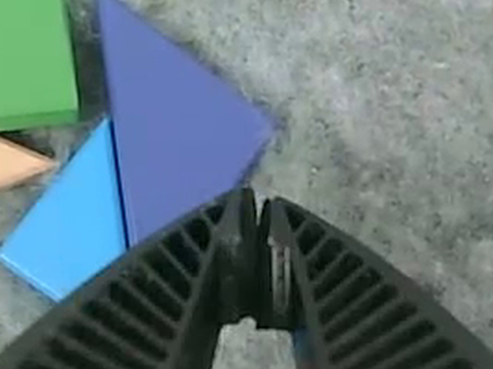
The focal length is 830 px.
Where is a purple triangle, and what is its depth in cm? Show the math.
Position in the image: (189, 139)
Edge pixels: (112, 117), (246, 100)
Size in the image = √((246 − 112)² + (117 − 100)²) = 135 px
Real size ≈ 2.7 cm
Distance = focal length × real size / size in the image = 830 × 2.7 / 135 = 16.6 cm
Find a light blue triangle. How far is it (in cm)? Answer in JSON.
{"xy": [71, 237], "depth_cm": 16.2}
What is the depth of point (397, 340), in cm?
9.9
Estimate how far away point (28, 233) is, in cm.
16.0
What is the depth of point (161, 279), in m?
0.11
